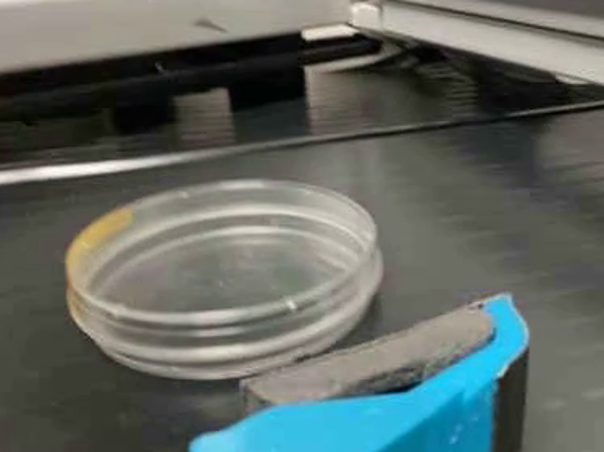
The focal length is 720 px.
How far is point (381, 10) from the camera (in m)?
0.485
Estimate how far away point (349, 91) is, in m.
0.487
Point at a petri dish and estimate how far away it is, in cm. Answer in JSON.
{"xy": [233, 278], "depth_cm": 24.3}
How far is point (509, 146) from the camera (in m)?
0.372
